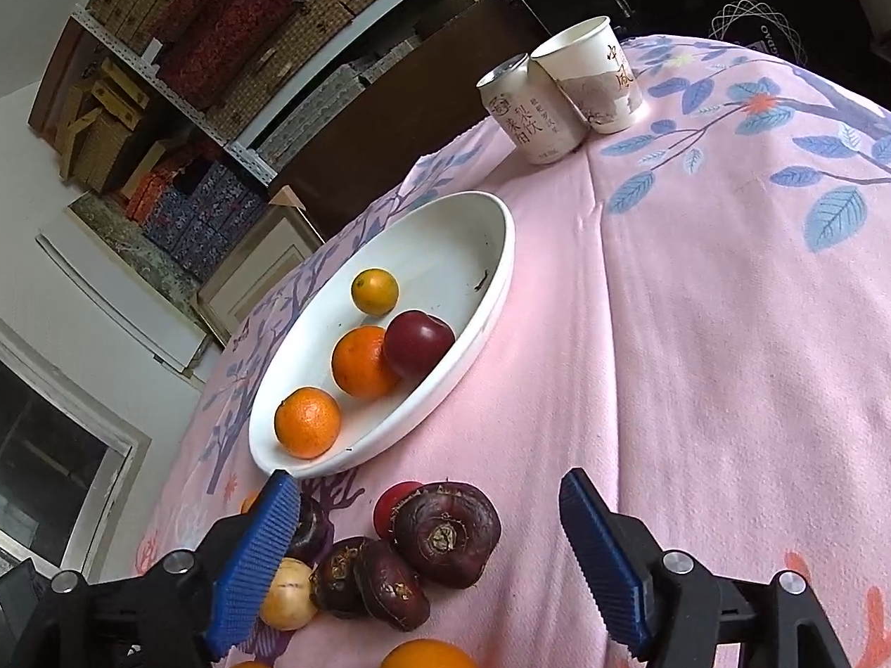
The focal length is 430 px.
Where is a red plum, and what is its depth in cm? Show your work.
Location: (418, 342)
Endpoints: (391, 371), (435, 316)
Size in pixels = sqrt((435 - 391)^2 + (371 - 316)^2) = 70 px
Actual size ≈ 3.9 cm
Depth = focal length * actual size / size in pixels = 430 * 3.9 / 70 = 24.0 cm
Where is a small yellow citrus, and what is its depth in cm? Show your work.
Location: (375, 290)
Endpoints: (358, 309), (392, 275)
Size in pixels = sqrt((392 - 358)^2 + (309 - 275)^2) = 48 px
Actual size ≈ 3.7 cm
Depth = focal length * actual size / size in pixels = 430 * 3.7 / 48 = 33.1 cm
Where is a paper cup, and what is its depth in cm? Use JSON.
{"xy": [593, 73], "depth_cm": 24.8}
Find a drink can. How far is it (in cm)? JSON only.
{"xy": [527, 113], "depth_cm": 29.9}
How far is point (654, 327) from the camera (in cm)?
16.9
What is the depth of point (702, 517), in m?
0.112
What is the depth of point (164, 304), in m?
1.440
